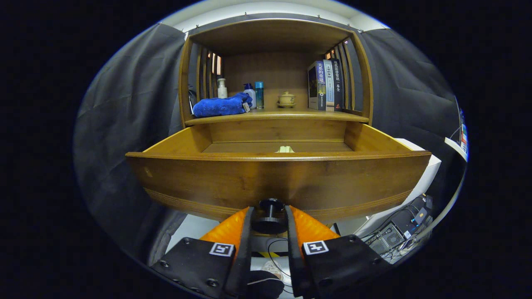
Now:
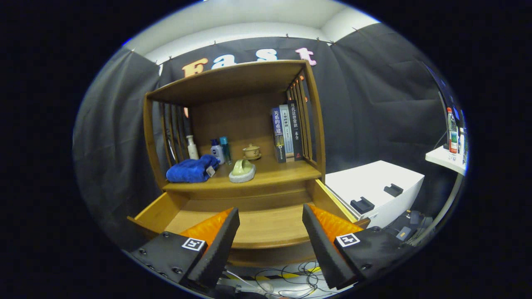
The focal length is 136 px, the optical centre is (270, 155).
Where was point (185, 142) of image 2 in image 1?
[215, 84]
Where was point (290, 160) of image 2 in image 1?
[330, 109]
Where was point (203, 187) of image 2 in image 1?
[239, 117]
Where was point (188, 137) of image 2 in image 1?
[220, 80]
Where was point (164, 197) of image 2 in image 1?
[186, 131]
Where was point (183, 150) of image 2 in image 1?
[212, 92]
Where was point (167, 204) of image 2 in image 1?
[187, 142]
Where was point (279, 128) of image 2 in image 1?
[322, 78]
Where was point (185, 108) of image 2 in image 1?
[219, 56]
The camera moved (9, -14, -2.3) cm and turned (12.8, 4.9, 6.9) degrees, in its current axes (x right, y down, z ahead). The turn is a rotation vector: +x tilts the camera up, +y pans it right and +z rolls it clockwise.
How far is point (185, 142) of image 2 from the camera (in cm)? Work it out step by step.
In image 1: (215, 84)
Lens distortion: too large to triangulate
Depth by eye ≈ 58.0 cm
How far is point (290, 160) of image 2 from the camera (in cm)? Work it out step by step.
In image 1: (330, 109)
Lens distortion: too large to triangulate
Depth by eye ≈ 56.1 cm
